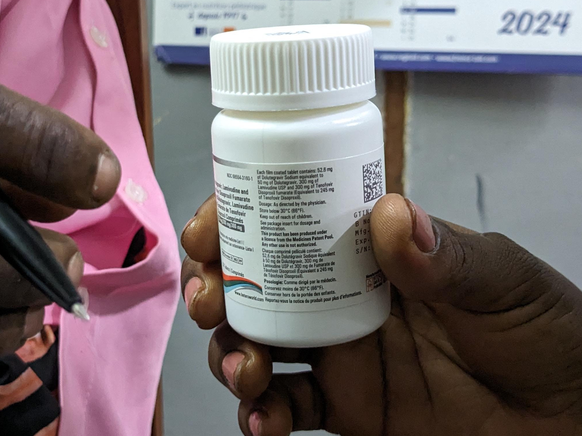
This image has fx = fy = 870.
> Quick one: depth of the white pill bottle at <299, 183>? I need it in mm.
In camera coordinates, the white pill bottle at <299, 183> has a depth of 247 millimeters.
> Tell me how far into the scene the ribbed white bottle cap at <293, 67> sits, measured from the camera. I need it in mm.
The camera sees the ribbed white bottle cap at <293, 67> at a depth of 249 millimeters.
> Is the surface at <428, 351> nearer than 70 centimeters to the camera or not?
yep
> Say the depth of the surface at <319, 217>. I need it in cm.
Looking through the camera, the surface at <319, 217> is about 25.0 centimeters away.
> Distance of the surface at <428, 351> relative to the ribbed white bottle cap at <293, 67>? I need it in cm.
Between the ribbed white bottle cap at <293, 67> and the surface at <428, 351>, the distance is 15.9 centimeters.
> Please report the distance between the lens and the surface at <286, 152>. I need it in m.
From the viewpoint of this photo, the surface at <286, 152> is 0.246 meters away.
